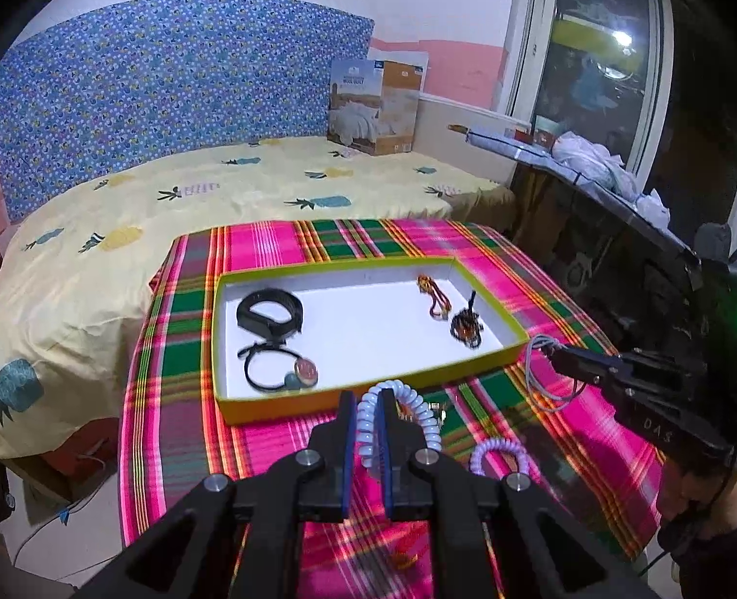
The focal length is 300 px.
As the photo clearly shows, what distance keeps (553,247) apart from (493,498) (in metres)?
1.501

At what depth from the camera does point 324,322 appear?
283mm

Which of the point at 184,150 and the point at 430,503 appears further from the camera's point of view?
the point at 184,150

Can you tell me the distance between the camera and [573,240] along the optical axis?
117.3 cm

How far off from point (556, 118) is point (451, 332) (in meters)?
1.460

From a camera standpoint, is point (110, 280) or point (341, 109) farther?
point (341, 109)

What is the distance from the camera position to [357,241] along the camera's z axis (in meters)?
0.429

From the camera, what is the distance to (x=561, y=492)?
0.168 meters

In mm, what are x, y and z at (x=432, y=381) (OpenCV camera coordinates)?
(52, 66, 233)

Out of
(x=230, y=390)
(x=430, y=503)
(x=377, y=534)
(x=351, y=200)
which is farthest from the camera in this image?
(x=351, y=200)

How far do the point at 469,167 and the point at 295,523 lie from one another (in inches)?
62.10

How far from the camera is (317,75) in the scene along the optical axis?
4.113 ft

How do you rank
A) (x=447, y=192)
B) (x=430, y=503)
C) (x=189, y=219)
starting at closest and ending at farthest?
(x=430, y=503), (x=189, y=219), (x=447, y=192)

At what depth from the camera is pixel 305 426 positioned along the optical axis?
196mm

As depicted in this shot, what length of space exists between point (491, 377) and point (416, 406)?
16.0 centimetres

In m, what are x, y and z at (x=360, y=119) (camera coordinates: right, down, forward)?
(-0.035, -0.918, 1.320)

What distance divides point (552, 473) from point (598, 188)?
1.991 ft

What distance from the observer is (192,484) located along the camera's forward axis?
0.465 ft

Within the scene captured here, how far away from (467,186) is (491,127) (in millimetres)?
410

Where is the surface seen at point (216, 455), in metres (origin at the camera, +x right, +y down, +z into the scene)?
(-0.104, 0.104, 0.163)

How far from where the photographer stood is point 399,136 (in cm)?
142.3

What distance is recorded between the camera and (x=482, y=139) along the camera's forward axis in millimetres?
640
